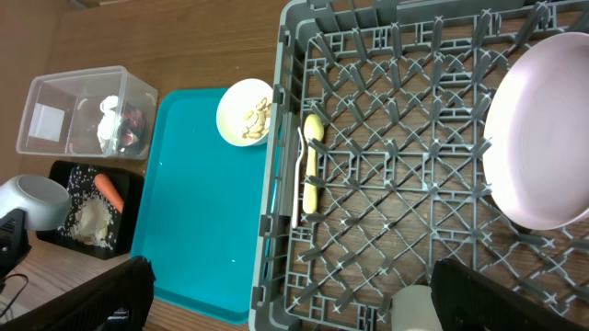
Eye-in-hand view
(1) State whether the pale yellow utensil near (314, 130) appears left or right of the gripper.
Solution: Right.
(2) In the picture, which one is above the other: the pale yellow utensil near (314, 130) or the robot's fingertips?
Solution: In the picture, the pale yellow utensil near (314, 130) is above the robot's fingertips.
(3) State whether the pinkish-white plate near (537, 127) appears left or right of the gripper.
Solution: Right.
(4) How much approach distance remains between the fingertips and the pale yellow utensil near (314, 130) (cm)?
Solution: 37.5 centimetres or so.
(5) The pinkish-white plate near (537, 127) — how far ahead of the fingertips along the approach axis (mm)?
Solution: Around 225 millimetres forward.
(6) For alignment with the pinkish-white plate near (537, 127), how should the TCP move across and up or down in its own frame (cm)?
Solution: Move the gripper 25.3 centimetres right and 2.1 centimetres down.
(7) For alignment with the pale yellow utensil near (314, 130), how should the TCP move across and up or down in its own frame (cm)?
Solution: It's 3.2 centimetres right and 7.4 centimetres down.
